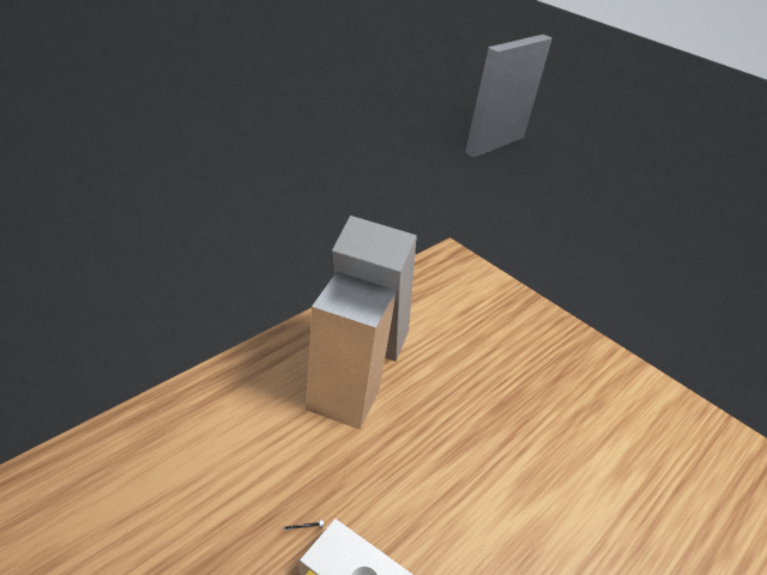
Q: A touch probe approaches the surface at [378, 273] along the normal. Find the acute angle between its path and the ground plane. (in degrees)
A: 19°
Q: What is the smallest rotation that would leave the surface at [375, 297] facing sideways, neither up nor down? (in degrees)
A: 90°
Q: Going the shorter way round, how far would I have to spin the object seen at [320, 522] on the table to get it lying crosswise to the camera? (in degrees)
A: 12°
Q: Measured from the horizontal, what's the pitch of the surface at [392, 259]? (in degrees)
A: 19°
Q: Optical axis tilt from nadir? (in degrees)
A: 51°
